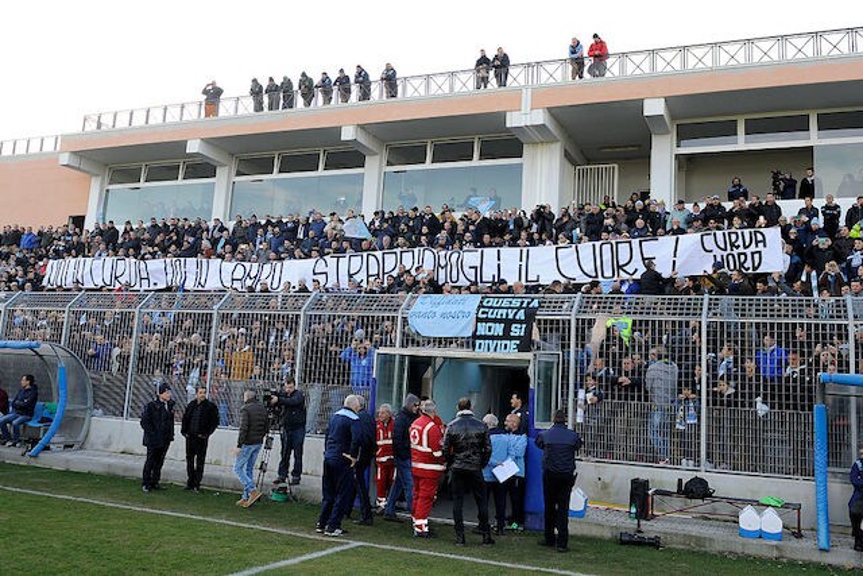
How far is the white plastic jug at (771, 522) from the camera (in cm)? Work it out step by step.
Edges: (771, 507), (771, 540)
Actual span ≈ 41.0 cm
Span in the image = 540 − 507 = 33 px
Focal length ≈ 770 px
Depth = focal length × actual span / span in the image = 770 × 41.0 / 33 = 956.7 cm
